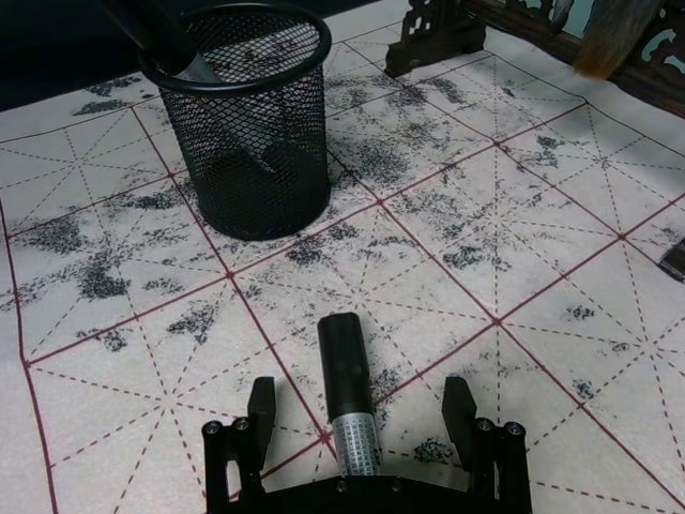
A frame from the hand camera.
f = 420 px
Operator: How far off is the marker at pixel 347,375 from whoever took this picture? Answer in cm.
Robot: 17.3
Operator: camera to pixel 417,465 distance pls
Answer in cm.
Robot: 16.7
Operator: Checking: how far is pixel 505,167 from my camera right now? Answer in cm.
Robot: 27.8
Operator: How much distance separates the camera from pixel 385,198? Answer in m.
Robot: 0.262
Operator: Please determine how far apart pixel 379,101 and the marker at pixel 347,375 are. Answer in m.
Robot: 0.235
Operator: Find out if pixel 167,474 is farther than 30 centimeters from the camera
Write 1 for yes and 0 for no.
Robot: 0
